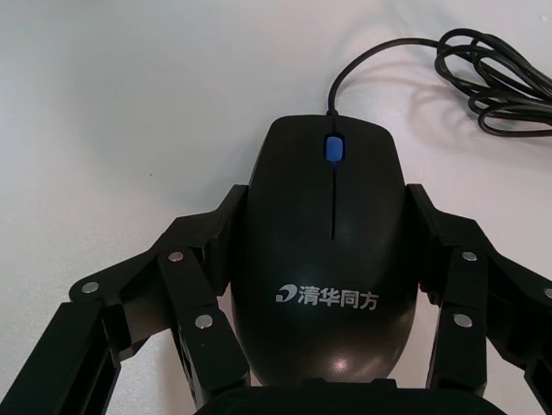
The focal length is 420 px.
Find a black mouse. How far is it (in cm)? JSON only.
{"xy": [323, 276], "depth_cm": 12.3}
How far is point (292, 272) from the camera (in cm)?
12.4
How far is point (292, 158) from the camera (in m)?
0.150
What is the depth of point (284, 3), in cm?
23.5
